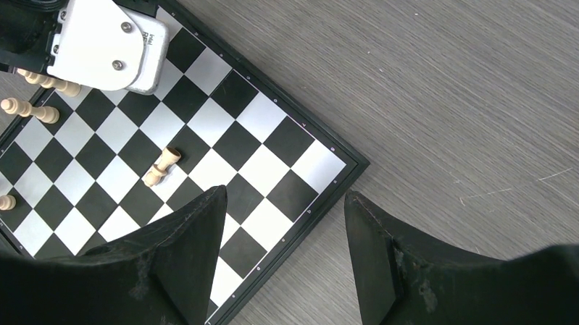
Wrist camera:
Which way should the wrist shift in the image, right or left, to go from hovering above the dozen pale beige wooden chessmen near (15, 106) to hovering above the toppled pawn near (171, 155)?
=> Right
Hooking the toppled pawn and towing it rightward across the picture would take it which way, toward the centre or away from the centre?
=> Toward the centre
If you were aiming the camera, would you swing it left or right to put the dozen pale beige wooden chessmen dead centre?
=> Left
